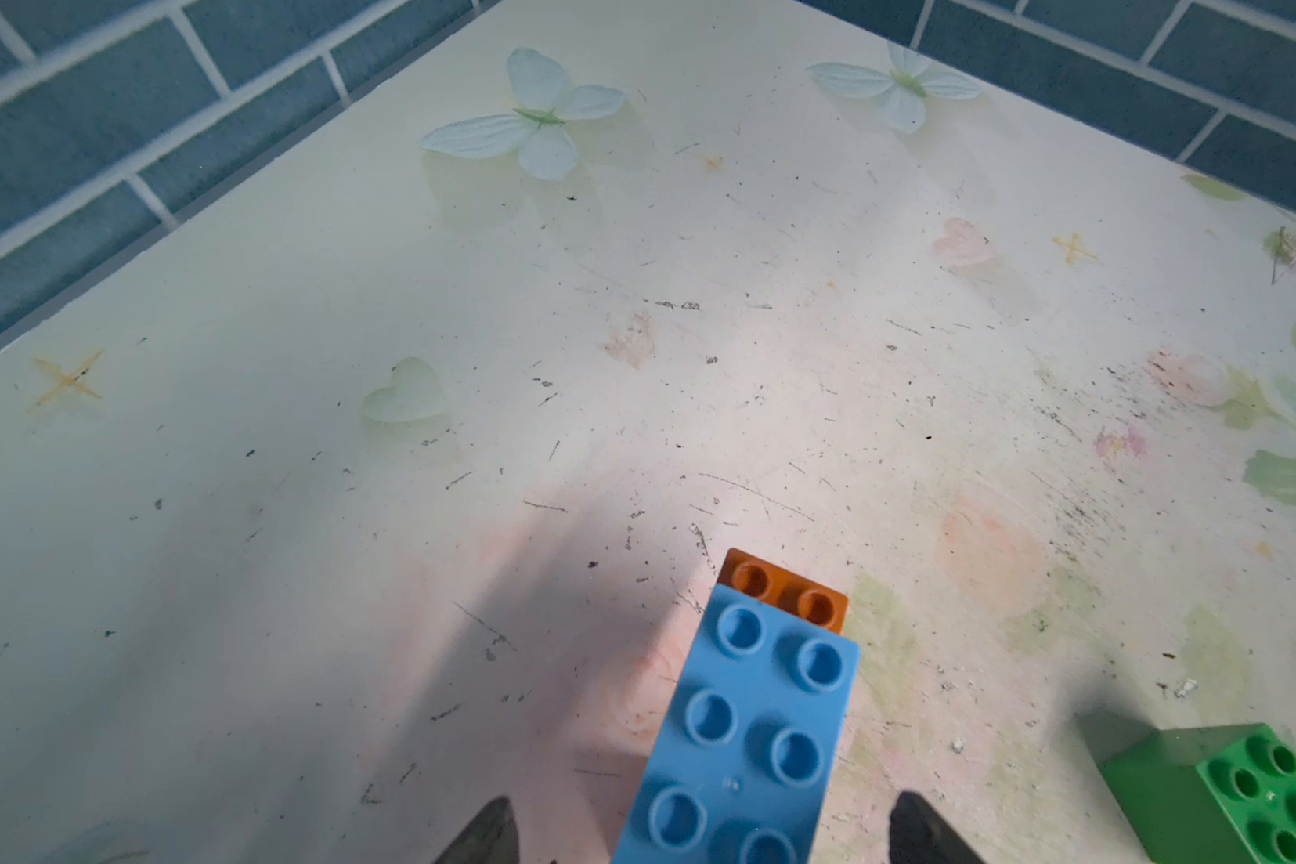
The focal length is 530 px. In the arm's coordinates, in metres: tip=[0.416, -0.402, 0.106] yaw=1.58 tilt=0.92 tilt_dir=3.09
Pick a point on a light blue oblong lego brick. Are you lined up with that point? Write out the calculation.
Light blue oblong lego brick: at (741, 773)
Going straight down, the gripper lands at: (704, 802)
Error right in the picture ≈ 0.005 m
Error up in the picture ≈ 0.004 m
Picture right, in the arm's axes = (cos(yaw), sin(yaw)) = (cos(1.58), sin(1.58)) = (-0.009, 1.000)
Picture up, in the arm's axes = (-sin(yaw), cos(yaw)) = (-1.000, -0.009)
Move = error right × picture right + error up × picture up = 0.005 × (-0.009, 1.000) + 0.004 × (-1.000, -0.009) = (-0.004, 0.005) m
Target = tip + move = (0.416, -0.402) + (-0.004, 0.005) = (0.412, -0.397) m
Length of the move = √((-0.004)² + 0.005²) = 0.006 m
Lined up (within 0.02 m)? 0.006 < 0.02, so yes
